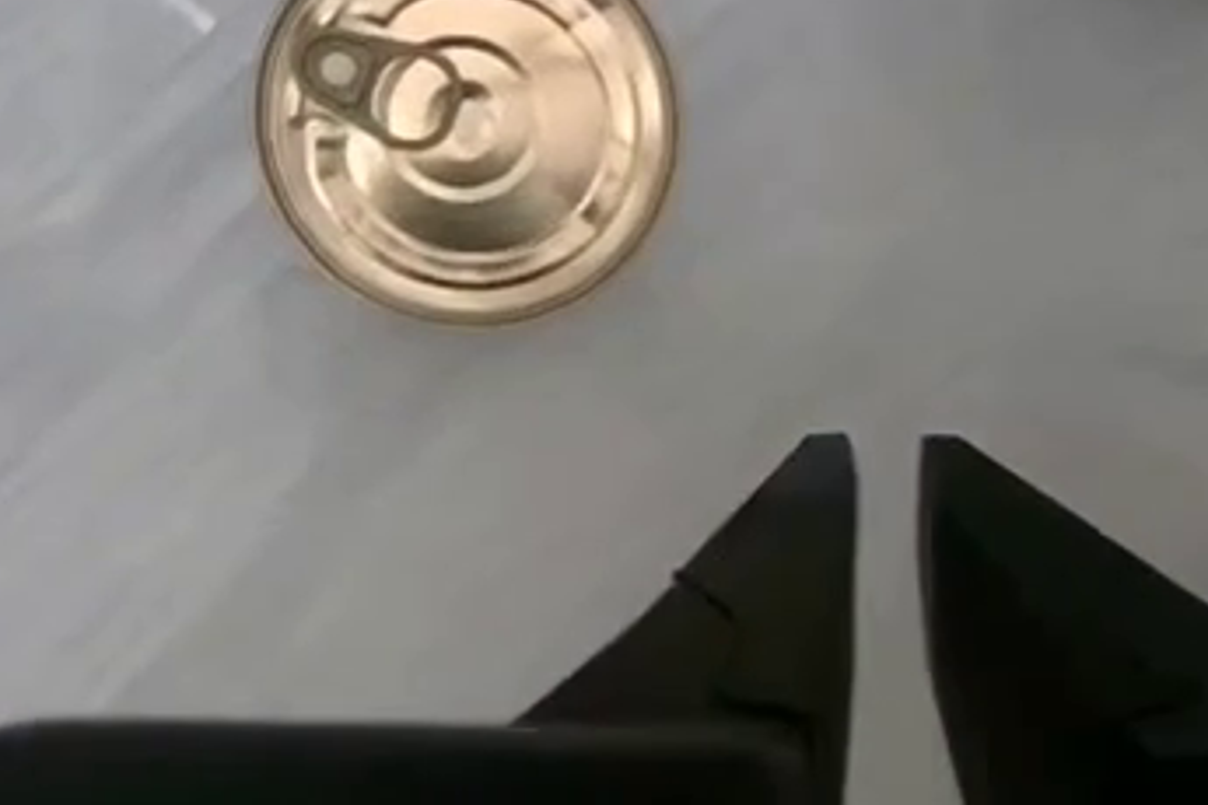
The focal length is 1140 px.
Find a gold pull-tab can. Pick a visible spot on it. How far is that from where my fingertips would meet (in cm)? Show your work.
Where the fingertips would meet: at (878, 503), depth ≈ 11.0 cm
Gold pull-tab can: at (467, 110), depth ≈ 23.4 cm
Ahead = object depth − fingertip depth = 23.4 − 11.0 = 12.4 cm
Right of the fingertips ≈ -7.3 cm
Down from the fingertips ≈ -5.9 cm
Total distance = √(ahead² + right² + down²) = √(12.4² + (-7.3)² + (-5.9)²) = 15.6 cm
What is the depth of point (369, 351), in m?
0.272
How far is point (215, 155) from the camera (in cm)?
25.9
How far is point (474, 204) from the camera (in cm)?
23.4
